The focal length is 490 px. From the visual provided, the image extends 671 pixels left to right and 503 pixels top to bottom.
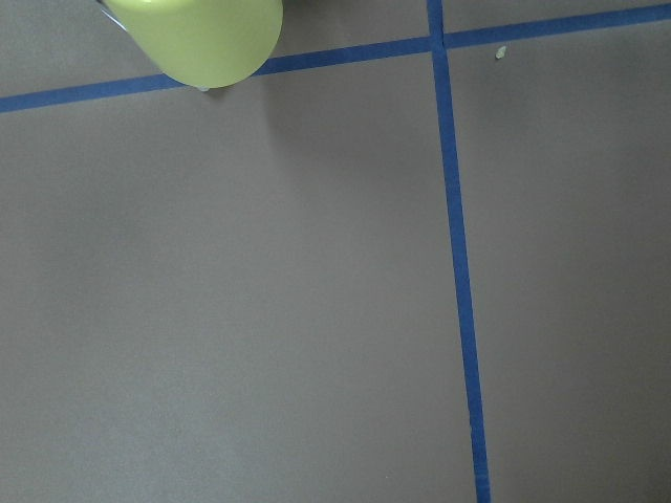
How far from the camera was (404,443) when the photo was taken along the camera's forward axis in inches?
13.75

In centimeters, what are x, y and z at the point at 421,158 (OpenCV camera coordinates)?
(5.8, -6.4, 32.8)

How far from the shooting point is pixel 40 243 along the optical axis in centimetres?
34.5

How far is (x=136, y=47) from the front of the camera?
32.7 centimetres

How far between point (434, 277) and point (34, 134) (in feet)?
0.965

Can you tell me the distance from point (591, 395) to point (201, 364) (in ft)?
0.904

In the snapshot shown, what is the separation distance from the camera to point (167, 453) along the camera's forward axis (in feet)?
1.174

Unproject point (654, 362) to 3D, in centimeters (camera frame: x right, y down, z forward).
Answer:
(22.0, 7.4, 33.5)

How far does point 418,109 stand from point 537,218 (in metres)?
0.108

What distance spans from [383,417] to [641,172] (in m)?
0.241

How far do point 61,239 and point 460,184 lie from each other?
0.281 meters

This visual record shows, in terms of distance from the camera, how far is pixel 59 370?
355 mm

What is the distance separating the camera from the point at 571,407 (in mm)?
341

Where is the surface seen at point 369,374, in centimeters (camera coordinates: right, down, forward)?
(2.4, 8.5, 34.5)

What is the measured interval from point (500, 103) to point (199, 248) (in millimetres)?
226

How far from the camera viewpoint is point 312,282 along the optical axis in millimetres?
340

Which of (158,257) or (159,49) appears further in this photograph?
(158,257)

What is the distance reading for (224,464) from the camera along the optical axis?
0.357m

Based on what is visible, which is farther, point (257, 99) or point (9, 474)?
point (9, 474)

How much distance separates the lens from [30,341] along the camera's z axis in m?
0.353

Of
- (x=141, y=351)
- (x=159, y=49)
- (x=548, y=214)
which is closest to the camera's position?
(x=159, y=49)

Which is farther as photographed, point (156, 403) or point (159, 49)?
point (156, 403)

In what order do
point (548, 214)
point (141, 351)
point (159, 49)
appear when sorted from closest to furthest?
point (159, 49), point (548, 214), point (141, 351)
